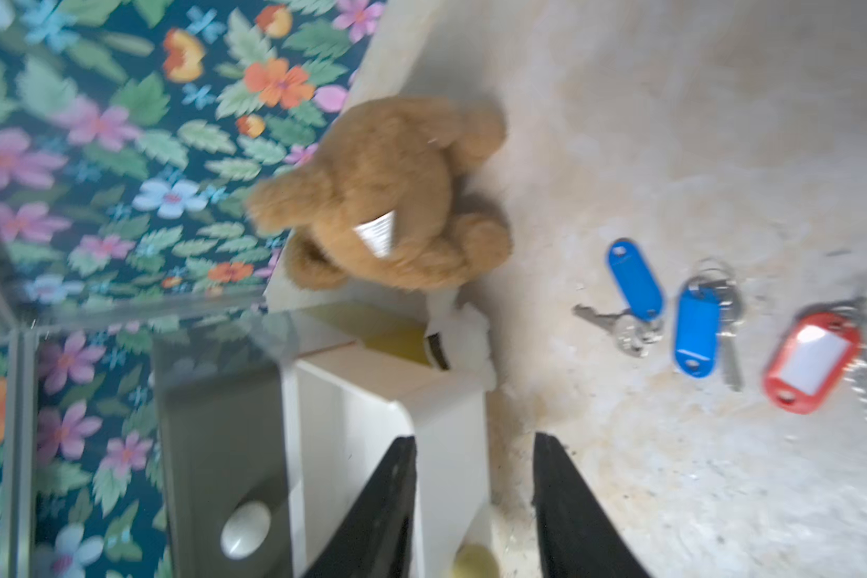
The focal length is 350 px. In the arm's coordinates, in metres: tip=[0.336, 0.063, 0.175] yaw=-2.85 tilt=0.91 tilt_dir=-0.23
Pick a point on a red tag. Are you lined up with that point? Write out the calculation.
Red tag: at (812, 360)
Spot straight below the gripper: (676, 339)
Gap right in the picture ≈ 0.056 m
Gap up in the picture ≈ 0.001 m
Picture right, in the arm's axes = (cos(yaw), sin(yaw)) = (cos(-2.85), sin(-2.85)) = (-0.958, -0.287)
Picture up, in the arm's axes = (-sin(yaw), cos(yaw)) = (0.287, -0.958)
Move = gap right × picture right + gap up × picture up = 0.056 × (-0.958, -0.287) + 0.001 × (0.287, -0.958) = (-0.053, -0.017) m
Goal = tip + move = (0.336, 0.063) + (-0.053, -0.017) = (0.283, 0.046) m
Distance to move = √((-0.053)² + (-0.017)²) = 0.056 m
Lined up (within 0.02 m)? 0.056 ≥ 0.02, so no
